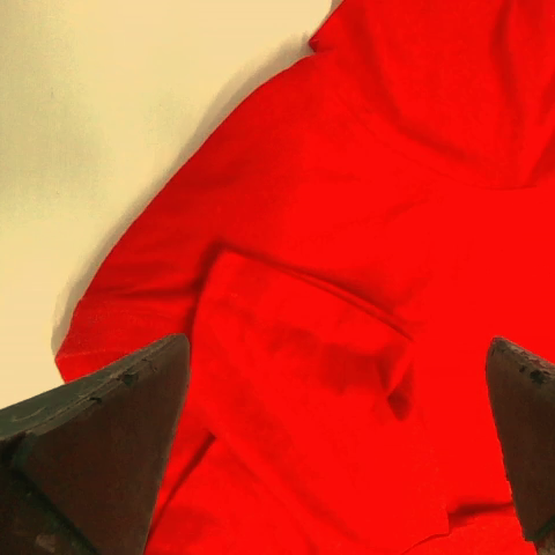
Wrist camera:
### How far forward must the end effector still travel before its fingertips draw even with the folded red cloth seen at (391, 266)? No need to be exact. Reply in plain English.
Close to 10 cm.

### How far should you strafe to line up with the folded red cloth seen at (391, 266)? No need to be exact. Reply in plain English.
Maybe 3 cm to the right.

